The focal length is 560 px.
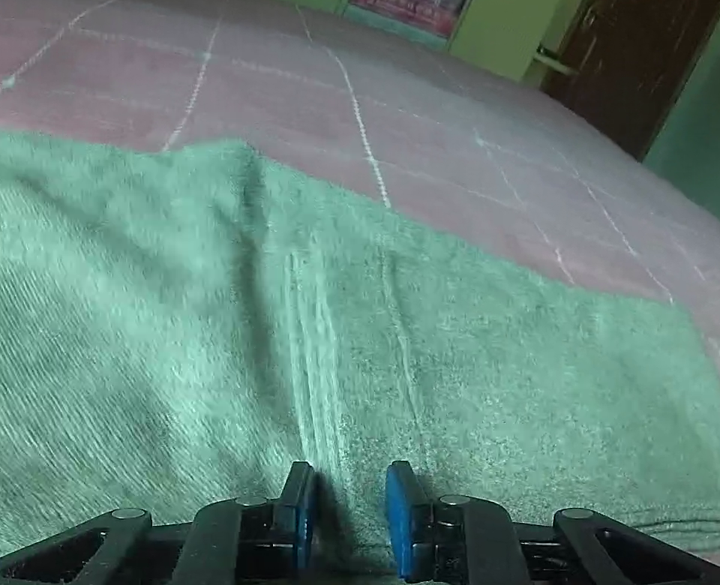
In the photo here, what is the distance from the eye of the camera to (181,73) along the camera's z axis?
1.500 ft

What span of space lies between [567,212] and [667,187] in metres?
0.64

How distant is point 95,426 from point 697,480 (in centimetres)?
25.2

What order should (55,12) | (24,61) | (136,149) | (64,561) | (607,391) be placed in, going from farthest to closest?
(55,12) → (24,61) → (136,149) → (607,391) → (64,561)

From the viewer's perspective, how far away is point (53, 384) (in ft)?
0.49

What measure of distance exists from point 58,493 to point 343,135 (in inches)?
15.81

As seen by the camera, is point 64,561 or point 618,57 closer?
point 64,561

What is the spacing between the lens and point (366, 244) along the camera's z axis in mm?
283

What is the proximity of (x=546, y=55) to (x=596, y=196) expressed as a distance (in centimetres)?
195.9

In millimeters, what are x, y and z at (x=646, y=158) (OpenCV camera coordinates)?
(1665, -811, 2934)

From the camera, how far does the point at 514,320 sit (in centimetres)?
27.6

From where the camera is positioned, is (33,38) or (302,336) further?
(33,38)

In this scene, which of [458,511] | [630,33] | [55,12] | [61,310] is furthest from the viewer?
[630,33]

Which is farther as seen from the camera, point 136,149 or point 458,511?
point 136,149

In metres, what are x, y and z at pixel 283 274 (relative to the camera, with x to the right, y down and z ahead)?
(-0.033, -0.008, 0.242)

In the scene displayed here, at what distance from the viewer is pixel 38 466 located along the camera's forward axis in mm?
128

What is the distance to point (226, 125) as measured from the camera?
1.329 ft

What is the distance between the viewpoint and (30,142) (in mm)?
242

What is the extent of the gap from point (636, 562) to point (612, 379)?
20.5cm

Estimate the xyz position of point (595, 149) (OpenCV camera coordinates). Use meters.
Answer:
(0.436, -0.273, 0.968)

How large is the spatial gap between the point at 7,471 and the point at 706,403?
1.138 ft

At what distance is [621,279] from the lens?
0.47 meters

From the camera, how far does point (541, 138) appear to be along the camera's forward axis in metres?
0.79
